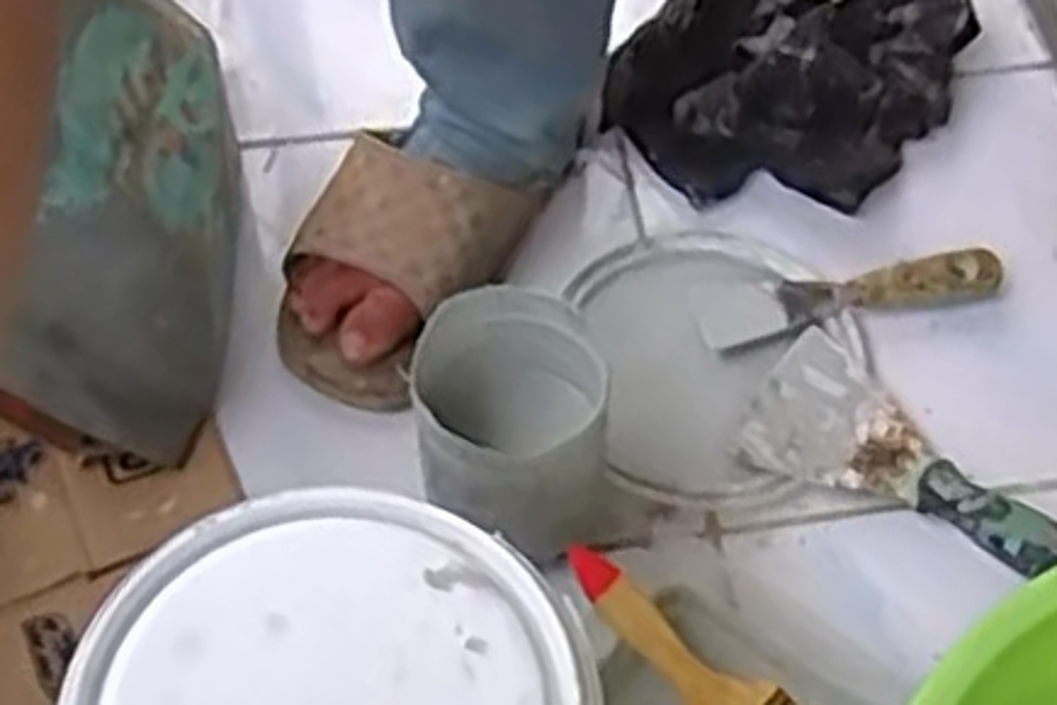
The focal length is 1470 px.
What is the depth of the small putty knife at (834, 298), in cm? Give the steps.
Edge pixels: (705, 331), (1002, 263)
True size parallel to the image plane ≈ 17.2 cm
Size in pixels = √((1002 - 705)² + (331 - 263)²) = 305 px
Depth = focal length × true size / size in pixels = 1470 × 17.2 / 305 = 82.9 cm
